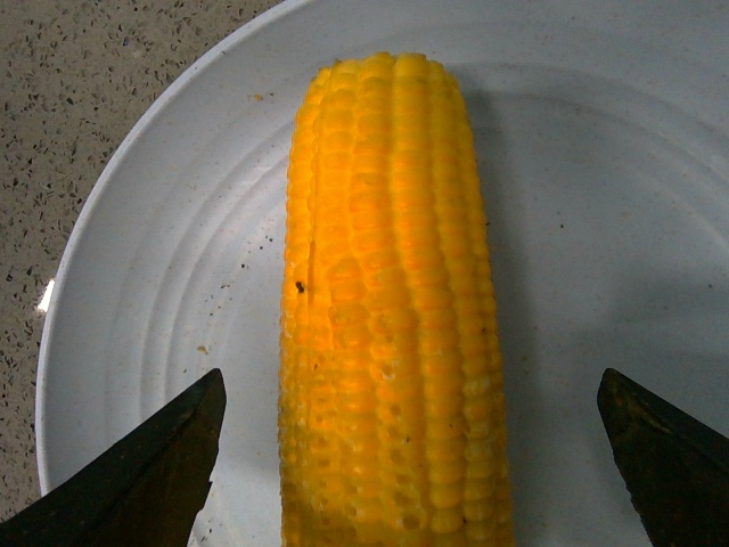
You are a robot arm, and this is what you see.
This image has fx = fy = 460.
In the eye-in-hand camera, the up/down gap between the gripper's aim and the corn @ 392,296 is 26 mm up.
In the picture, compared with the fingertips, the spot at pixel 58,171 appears higher.
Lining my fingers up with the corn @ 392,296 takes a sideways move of 3 mm left.
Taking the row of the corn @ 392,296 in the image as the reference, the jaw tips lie below it.
